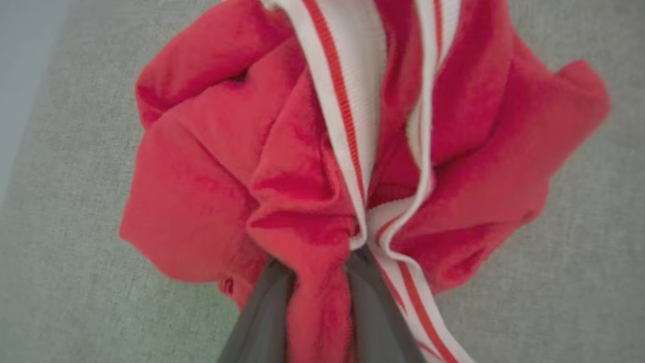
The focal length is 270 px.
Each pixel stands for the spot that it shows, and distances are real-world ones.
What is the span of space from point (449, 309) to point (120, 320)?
0.177 m

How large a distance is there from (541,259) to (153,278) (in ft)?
0.661

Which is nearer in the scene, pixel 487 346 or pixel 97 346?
pixel 487 346

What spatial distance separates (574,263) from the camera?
123mm

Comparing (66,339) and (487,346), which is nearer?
(487,346)

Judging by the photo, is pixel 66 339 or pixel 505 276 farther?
pixel 66 339

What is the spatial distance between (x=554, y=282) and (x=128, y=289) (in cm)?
22.3

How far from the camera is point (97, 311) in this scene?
0.156 metres

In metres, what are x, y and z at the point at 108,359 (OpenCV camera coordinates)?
(-0.121, 0.101, 0.148)

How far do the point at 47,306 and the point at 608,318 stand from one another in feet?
1.025

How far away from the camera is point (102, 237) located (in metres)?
0.164

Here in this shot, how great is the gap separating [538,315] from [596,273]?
0.035 m

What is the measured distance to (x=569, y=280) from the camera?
0.122m

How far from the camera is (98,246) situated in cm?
16.3

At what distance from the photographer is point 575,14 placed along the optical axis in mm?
147

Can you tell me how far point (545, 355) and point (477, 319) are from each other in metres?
0.034

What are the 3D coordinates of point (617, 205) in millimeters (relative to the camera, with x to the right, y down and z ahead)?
(146, 12, 126)

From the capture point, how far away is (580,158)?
13.1 centimetres

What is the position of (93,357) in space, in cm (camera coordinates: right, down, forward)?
(-13.2, 10.2, 15.1)

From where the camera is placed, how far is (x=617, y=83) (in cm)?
13.7

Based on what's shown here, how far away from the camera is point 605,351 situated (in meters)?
0.115
